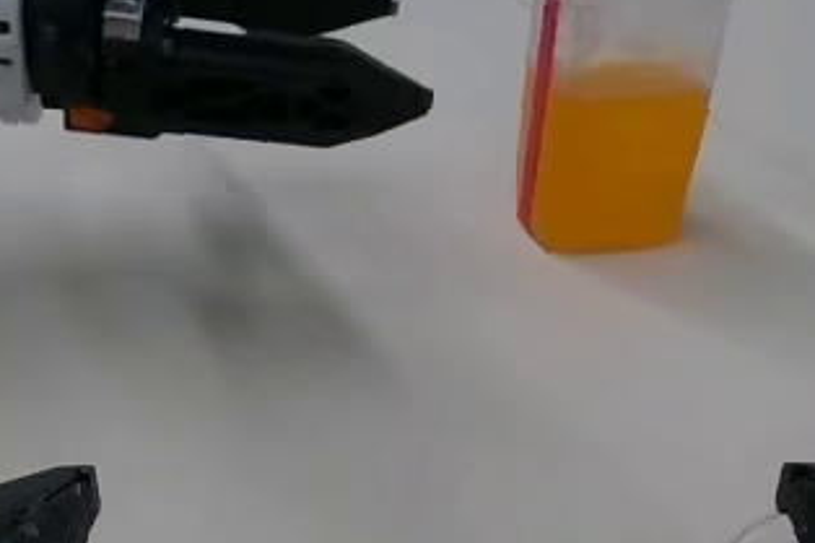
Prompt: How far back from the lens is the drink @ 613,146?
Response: 34.4 centimeters

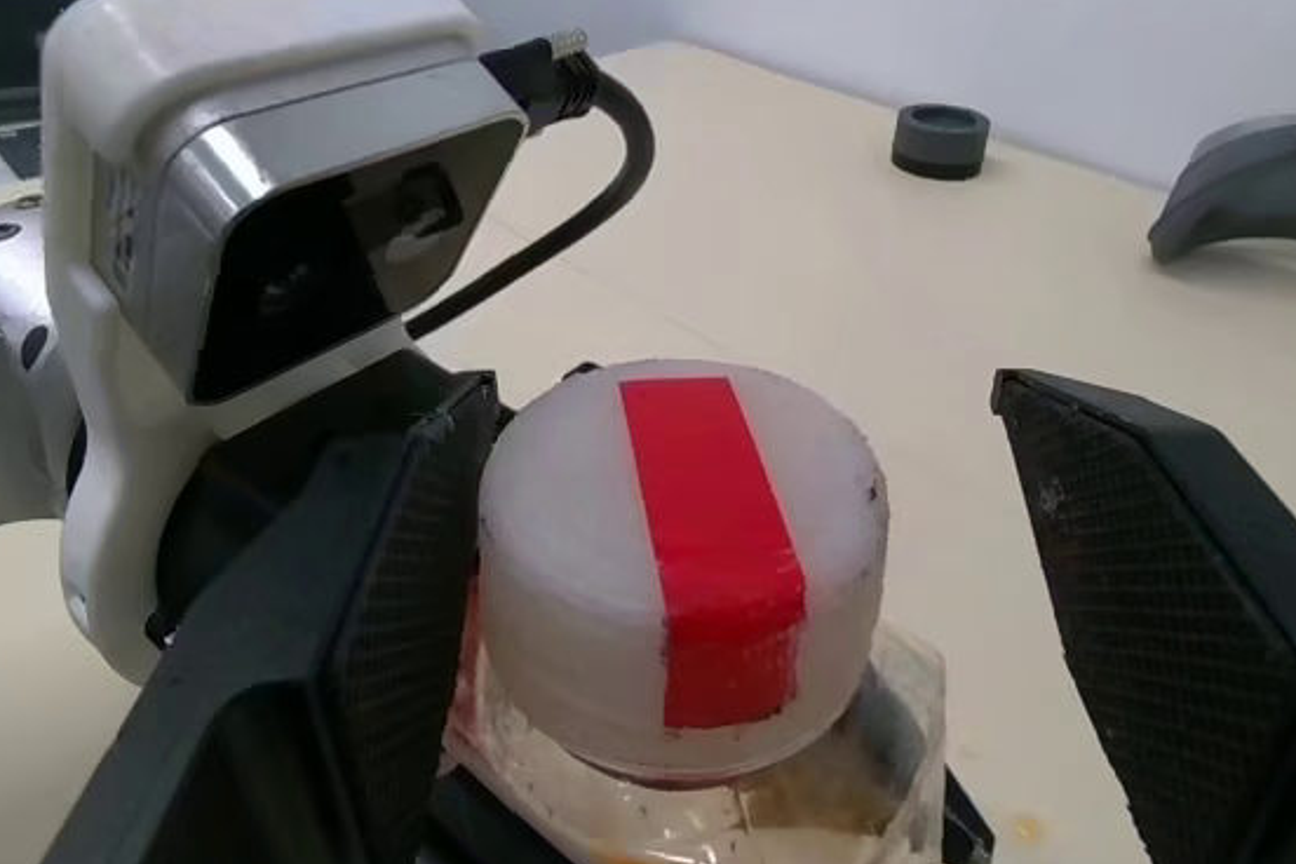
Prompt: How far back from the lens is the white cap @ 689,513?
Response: 8.4 centimeters

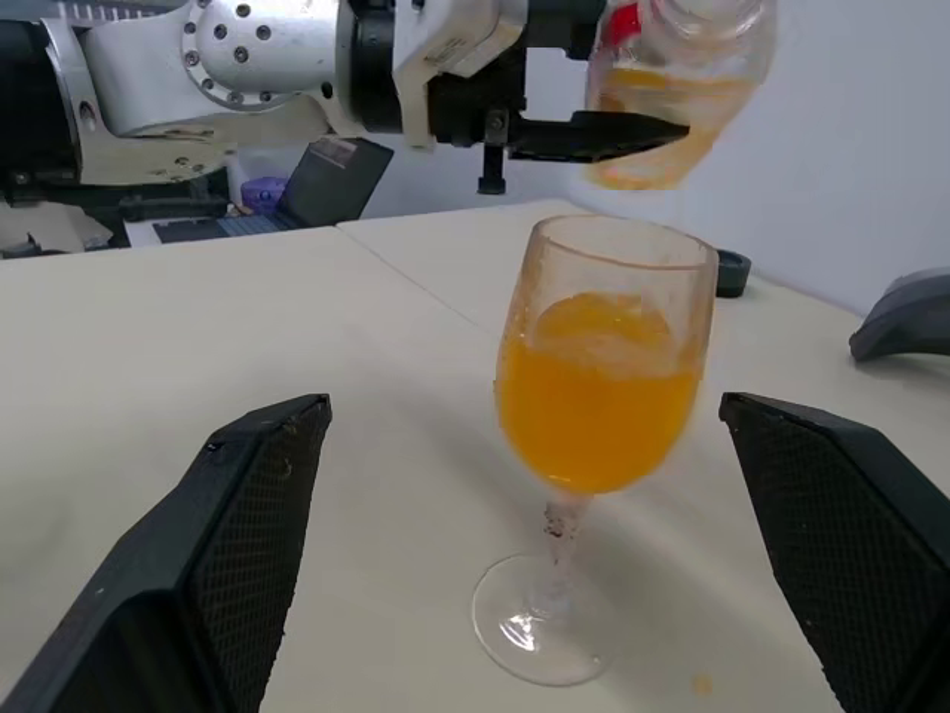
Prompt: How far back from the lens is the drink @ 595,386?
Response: 17.9 centimeters

